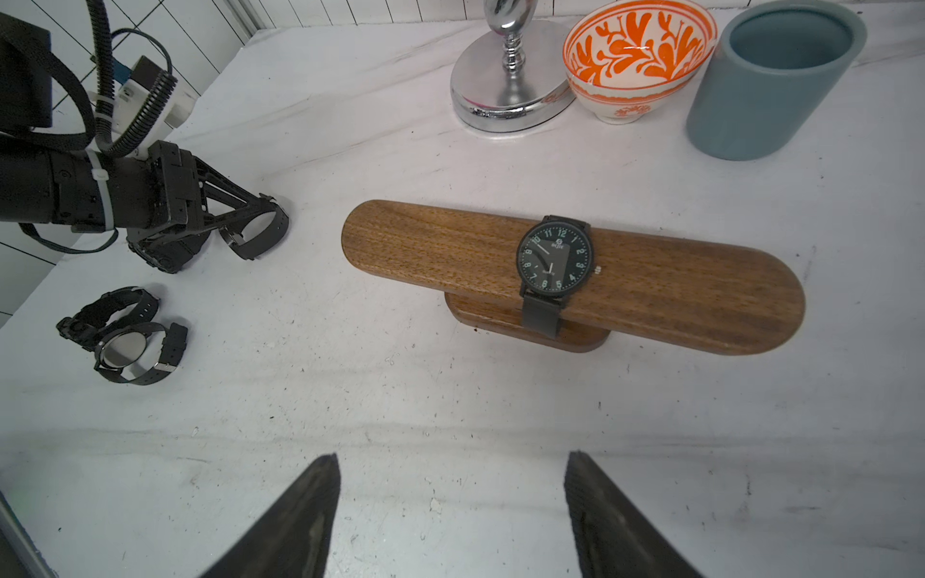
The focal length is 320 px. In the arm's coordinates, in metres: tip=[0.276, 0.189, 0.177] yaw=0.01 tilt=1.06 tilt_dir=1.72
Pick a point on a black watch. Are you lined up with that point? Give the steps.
Black watch: at (554, 251)
Going straight down, the gripper lands at: (506, 498)
Gap right in the picture ≈ 0.049 m
Gap up in the picture ≈ 0.118 m
Picture right, in the arm's axes = (cos(yaw), sin(yaw)) = (cos(0.01), sin(0.01)) = (1.000, 0.010)
Picture up, in the arm's axes = (-sin(yaw), cos(yaw)) = (-0.010, 1.000)
Move = gap right × picture right + gap up × picture up = 0.049 × (1.000, 0.010) + 0.118 × (-0.010, 1.000) = (0.048, 0.118) m
Target = tip + move = (0.276, 0.189) + (0.048, 0.118) = (0.324, 0.307) m
Distance to move = √(0.048² + 0.118²) = 0.127 m
Lined up (within 0.02 m)? 0.127 ≥ 0.02, so no
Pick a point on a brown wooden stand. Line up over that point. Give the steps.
Brown wooden stand: at (714, 297)
Going straight down, the gripper lands at: (506, 498)
Gap right in the picture ≈ 0.126 m
Gap up in the picture ≈ 0.082 m
Picture right, in the arm's axes = (cos(yaw), sin(yaw)) = (cos(0.01), sin(0.01)) = (1.000, 0.010)
Picture up, in the arm's axes = (-sin(yaw), cos(yaw)) = (-0.010, 1.000)
Move = gap right × picture right + gap up × picture up = 0.126 × (1.000, 0.010) + 0.082 × (-0.010, 1.000) = (0.125, 0.083) m
Target = tip + move = (0.276, 0.189) + (0.125, 0.083) = (0.401, 0.272) m
Distance to move = √(0.125² + 0.083²) = 0.150 m
Lined up to begin with (within 0.02 m)? 0.150 ≥ 0.02, so no
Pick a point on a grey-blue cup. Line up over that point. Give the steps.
Grey-blue cup: at (788, 46)
Going straight down, the gripper lands at: (506, 498)
Gap right in the picture ≈ 0.261 m
Gap up in the picture ≈ 0.288 m
Picture right, in the arm's axes = (cos(yaw), sin(yaw)) = (cos(0.01), sin(0.01)) = (1.000, 0.010)
Picture up, in the arm's axes = (-sin(yaw), cos(yaw)) = (-0.010, 1.000)
Move = gap right × picture right + gap up × picture up = 0.261 × (1.000, 0.010) + 0.288 × (-0.010, 1.000) = (0.258, 0.291) m
Target = tip + move = (0.276, 0.189) + (0.258, 0.291) = (0.534, 0.480) m
Distance to move = √(0.258² + 0.291²) = 0.389 m
Lined up to begin with (within 0.02 m)? 0.389 ≥ 0.02, so no
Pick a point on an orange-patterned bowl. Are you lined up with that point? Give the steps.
Orange-patterned bowl: at (637, 49)
Going straight down, the gripper lands at: (506, 498)
Gap right in the picture ≈ 0.172 m
Gap up in the picture ≈ 0.362 m
Picture right, in the arm's axes = (cos(yaw), sin(yaw)) = (cos(0.01), sin(0.01)) = (1.000, 0.010)
Picture up, in the arm's axes = (-sin(yaw), cos(yaw)) = (-0.010, 1.000)
Move = gap right × picture right + gap up × picture up = 0.172 × (1.000, 0.010) + 0.362 × (-0.010, 1.000) = (0.168, 0.364) m
Target = tip + move = (0.276, 0.189) + (0.168, 0.364) = (0.444, 0.553) m
Distance to move = √(0.168² + 0.364²) = 0.401 m
Lined up (within 0.02 m)? 0.401 ≥ 0.02, so no
